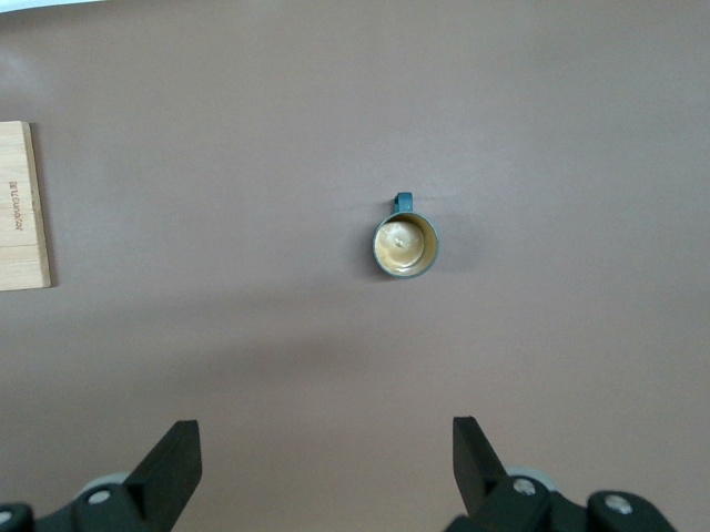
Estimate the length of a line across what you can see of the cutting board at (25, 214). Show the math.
Real size: about 23.4 cm
Endpoints: (25, 123), (25, 288)
Apparent size = 288 - 123 = 165 px
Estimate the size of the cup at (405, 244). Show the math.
Real size: about 9.0 cm
Endpoints: (388, 274), (422, 216)
Apparent size = sqrt((422 - 388)^2 + (274 - 216)^2) = 67 px
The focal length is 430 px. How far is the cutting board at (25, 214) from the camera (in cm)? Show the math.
Depth = focal length * real size / apparent size = 430 * 23.4 / 165 = 61.0 cm
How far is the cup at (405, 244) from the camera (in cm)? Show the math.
Depth = focal length * real size / apparent size = 430 * 9.0 / 67 = 57.8 cm
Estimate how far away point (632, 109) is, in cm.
60.2
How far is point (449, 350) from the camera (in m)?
0.64
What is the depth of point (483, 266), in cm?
62.4
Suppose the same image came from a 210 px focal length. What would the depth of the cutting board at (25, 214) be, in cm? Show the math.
Depth = focal length * real size / apparent size = 210 * 23.4 / 165 = 29.8 cm
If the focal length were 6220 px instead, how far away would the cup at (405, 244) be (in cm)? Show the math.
Depth = focal length * real size / apparent size = 6220 * 9.0 / 67 = 835.5 cm
